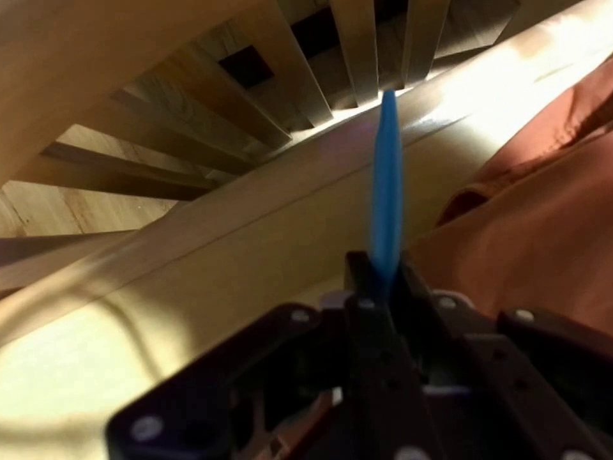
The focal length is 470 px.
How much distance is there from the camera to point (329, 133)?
25.3cm

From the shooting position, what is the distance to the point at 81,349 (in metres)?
0.278

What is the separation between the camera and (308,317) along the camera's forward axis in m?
0.119

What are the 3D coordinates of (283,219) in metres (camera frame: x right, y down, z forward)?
(-0.013, -0.006, 0.256)

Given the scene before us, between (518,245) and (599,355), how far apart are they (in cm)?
7.9

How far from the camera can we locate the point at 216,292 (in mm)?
265

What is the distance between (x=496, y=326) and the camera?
120 mm

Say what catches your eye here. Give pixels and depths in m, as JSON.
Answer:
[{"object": "wooden chair", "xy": [39, 70], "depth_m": 0.171}]

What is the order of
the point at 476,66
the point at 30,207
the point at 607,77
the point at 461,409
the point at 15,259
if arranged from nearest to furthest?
the point at 461,409 < the point at 607,77 < the point at 476,66 < the point at 15,259 < the point at 30,207

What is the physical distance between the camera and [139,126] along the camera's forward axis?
0.262m

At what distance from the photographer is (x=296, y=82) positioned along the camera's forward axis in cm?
32.0

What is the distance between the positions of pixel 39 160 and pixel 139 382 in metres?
0.139

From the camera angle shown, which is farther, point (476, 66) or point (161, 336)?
point (161, 336)

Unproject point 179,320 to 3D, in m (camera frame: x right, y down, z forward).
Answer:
(-0.074, 0.053, 0.270)

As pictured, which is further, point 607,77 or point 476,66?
point 476,66

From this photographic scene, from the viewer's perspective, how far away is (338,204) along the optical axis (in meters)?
0.252

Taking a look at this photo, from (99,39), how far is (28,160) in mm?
73

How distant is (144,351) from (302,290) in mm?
102
